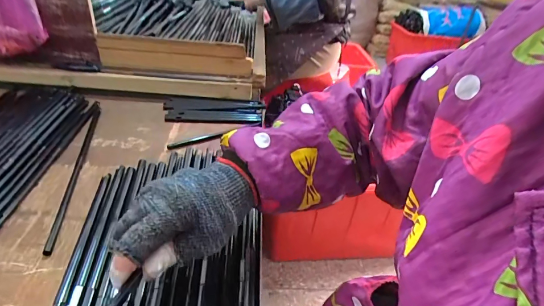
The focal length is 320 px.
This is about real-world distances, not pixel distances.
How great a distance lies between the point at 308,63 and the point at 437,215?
3.750 ft

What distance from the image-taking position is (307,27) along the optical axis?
116.7cm

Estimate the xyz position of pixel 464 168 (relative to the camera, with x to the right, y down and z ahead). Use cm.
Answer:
(11.8, 0.9, 19.7)

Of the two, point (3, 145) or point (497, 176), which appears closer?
point (497, 176)

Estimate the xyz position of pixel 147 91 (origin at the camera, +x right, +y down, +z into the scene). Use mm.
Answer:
(-269, -133, 690)

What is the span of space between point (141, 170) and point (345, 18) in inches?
41.76

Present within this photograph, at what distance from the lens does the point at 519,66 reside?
0.630 ft

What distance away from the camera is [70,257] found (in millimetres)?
355

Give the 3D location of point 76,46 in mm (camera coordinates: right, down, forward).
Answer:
(-416, -226, 682)

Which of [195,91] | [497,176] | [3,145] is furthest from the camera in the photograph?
[195,91]

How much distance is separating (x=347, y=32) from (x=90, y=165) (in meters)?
1.143

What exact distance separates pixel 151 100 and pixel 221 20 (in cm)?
55.7

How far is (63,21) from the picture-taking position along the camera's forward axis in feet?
2.126

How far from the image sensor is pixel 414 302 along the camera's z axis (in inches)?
8.00

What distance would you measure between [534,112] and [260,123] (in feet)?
1.655

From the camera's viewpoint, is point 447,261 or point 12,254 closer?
point 447,261

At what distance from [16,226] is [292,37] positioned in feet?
3.389

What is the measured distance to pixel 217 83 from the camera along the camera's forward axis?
695mm

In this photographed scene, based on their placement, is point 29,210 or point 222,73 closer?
point 29,210

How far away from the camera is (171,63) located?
69.9 cm

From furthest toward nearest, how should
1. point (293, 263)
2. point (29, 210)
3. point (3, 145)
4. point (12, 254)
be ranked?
point (293, 263) → point (3, 145) → point (29, 210) → point (12, 254)

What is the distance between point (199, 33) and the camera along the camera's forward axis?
977mm

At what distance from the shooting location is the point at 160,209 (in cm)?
24.0
